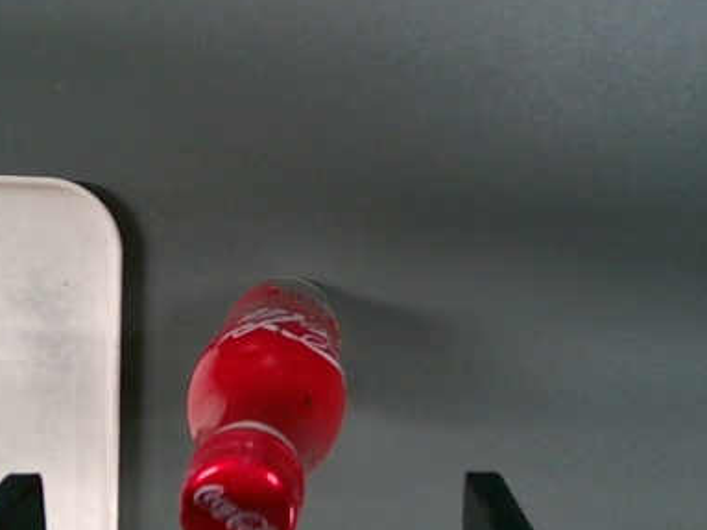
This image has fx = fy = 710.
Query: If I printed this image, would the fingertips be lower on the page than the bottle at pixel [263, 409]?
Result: Yes.
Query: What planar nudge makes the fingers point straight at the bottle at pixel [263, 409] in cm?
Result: Right: 0.2 cm, up: 0.3 cm.
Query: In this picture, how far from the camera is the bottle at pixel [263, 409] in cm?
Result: 19.3 cm.
